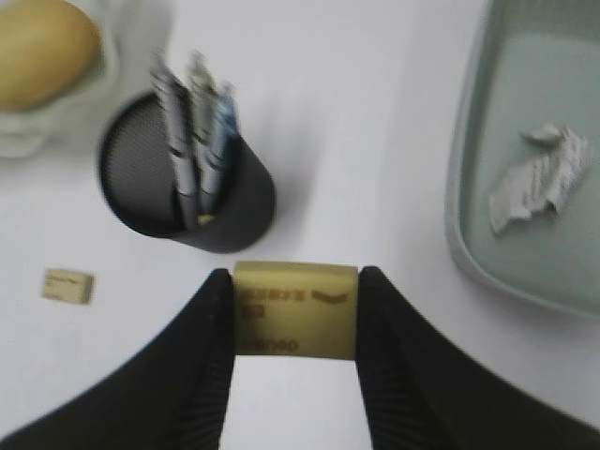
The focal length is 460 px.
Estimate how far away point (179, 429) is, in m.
0.066
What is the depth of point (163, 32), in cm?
37.5
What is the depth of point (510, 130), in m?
0.322
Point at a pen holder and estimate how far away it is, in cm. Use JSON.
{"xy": [134, 164], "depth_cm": 28.0}
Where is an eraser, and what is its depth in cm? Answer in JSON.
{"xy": [63, 285], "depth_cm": 33.9}
